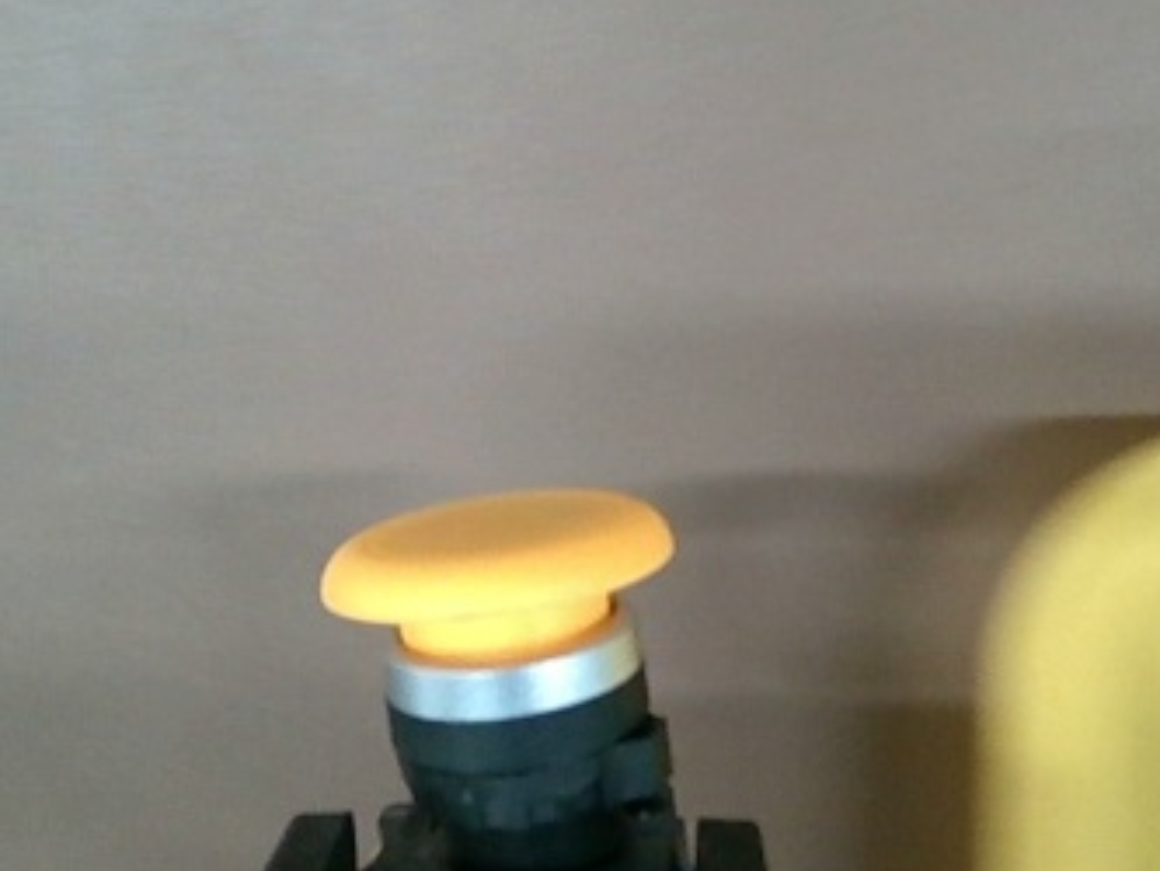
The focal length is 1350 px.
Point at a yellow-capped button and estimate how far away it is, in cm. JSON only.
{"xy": [485, 580], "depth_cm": 13.8}
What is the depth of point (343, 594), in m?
0.145
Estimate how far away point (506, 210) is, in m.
0.216
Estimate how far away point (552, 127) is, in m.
0.213
